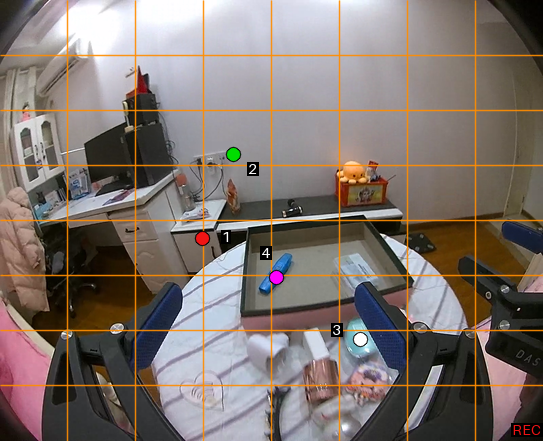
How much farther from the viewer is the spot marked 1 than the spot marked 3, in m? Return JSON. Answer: {"estimate_m": 1.01}
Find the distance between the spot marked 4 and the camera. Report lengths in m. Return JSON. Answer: {"estimate_m": 0.39}
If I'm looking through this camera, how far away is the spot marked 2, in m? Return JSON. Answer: {"estimate_m": 1.37}
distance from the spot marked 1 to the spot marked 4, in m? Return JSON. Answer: {"estimate_m": 0.95}
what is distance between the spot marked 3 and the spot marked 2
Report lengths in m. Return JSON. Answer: {"estimate_m": 1.35}
